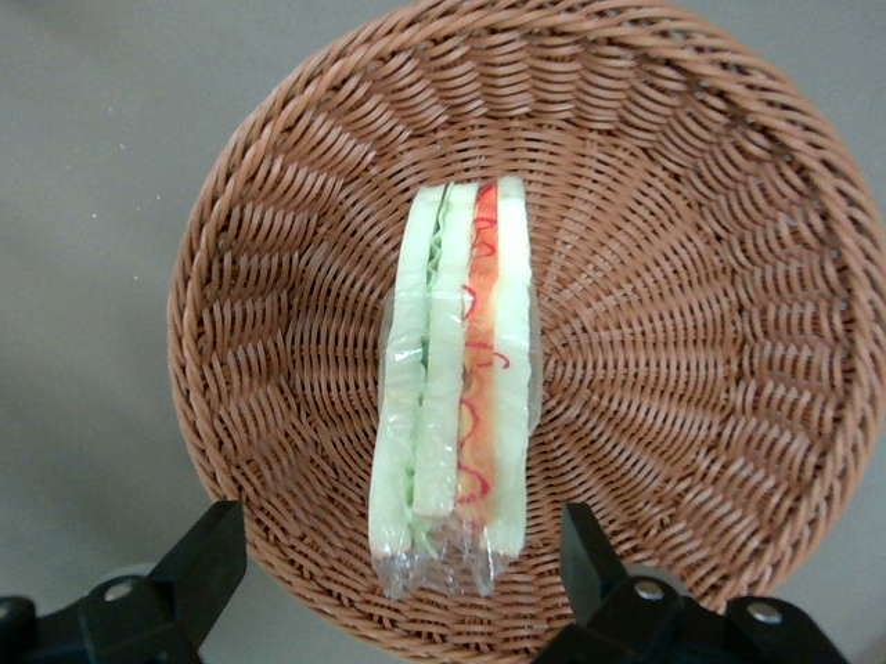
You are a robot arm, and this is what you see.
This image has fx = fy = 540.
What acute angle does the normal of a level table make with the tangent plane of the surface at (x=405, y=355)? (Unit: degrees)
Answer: 52°
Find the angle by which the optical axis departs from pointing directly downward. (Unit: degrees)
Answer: 12°
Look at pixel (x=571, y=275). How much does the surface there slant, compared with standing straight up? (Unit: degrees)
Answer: 86°
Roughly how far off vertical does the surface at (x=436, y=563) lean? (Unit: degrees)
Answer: 74°
